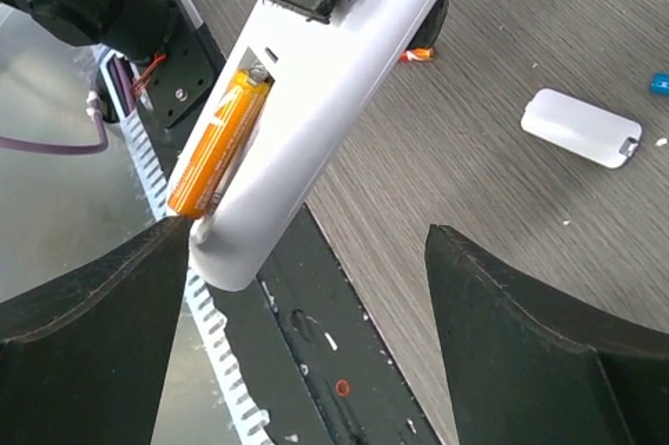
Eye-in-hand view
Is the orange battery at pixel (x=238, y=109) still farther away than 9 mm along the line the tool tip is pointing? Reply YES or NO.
YES

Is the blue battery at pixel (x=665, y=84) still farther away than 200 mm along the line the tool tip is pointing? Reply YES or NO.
NO

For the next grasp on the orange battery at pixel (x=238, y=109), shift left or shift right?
left

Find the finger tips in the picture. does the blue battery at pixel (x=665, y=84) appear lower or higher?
higher

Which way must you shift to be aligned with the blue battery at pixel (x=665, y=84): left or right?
right

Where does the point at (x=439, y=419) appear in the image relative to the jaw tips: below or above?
below

